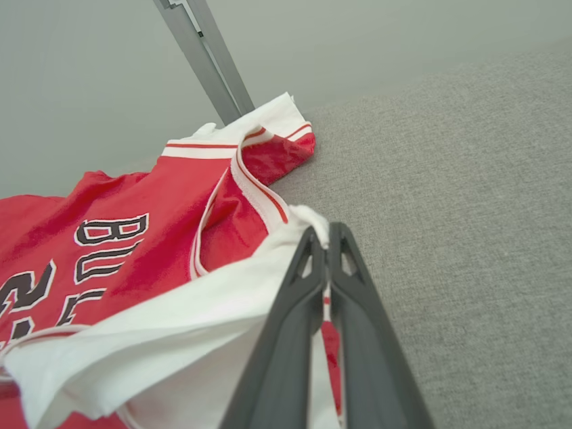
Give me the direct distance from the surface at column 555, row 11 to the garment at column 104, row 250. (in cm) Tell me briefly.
Looks like 72.0 centimetres.

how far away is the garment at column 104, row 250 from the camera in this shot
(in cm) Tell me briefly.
26.3 centimetres from the camera.

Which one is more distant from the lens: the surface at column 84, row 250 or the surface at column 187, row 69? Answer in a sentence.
The surface at column 187, row 69 is further.

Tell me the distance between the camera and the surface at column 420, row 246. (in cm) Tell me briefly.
17.6 centimetres, roughly.

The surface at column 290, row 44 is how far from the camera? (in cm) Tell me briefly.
Looks like 57.3 centimetres.

